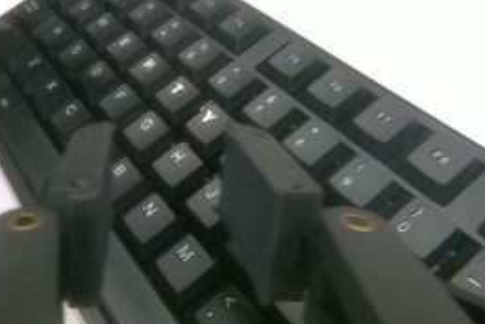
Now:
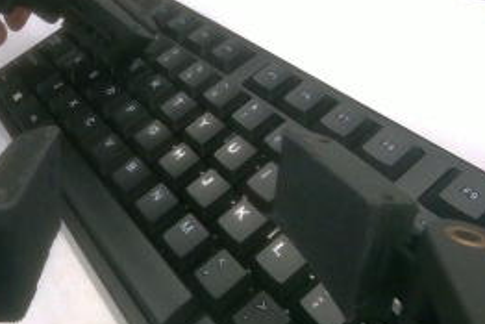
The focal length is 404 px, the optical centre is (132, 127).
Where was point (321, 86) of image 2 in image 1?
[353, 74]
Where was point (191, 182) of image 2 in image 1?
[192, 192]
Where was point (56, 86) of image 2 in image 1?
[31, 63]
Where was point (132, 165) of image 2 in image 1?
[120, 168]
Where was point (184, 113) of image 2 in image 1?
[184, 104]
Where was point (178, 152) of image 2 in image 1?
[177, 154]
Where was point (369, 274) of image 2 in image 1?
on the gripper
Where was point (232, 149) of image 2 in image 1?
hidden
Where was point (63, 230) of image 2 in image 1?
hidden
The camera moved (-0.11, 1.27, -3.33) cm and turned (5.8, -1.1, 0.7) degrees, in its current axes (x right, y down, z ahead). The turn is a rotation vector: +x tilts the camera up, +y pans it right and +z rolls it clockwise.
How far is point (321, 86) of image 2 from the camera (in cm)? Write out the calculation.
In image 1: (353, 74)
Lens distortion: small
Corrected for the turn = (353, 74) rotated by (-5.8, 1.1, -0.7) degrees = (361, 112)
Parallax in x = 361 - 321 = 40 px
Pixels from centre = 361 - 132 = 229 px
Depth = (focal length * move right - pixels from centre * move ahead) / parallax = (404 * (-0.11) - 229 * (-3.33)) / 40 = (-44.44 - (-762.57)) / 40 = 718.13 / 40 = 18.0 cm
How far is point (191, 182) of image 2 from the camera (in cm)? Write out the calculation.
In image 1: (192, 192)
Lens distortion: small
Corrected for the turn = (192, 192) rotated by (-5.8, 1.1, -0.7) degrees = (202, 234)
Parallax in y = 234 - 182 = 52 px
Pixels from centre = 234 - 127 = 107 px
Depth = (focal length * move down - pixels from centre * move ahead) / parallax = (404 * 1.27 - 107 * (-3.33)) / 52 = (513.08 - (-356.31)) / 52 = 869.39 / 52 = 16.7 cm
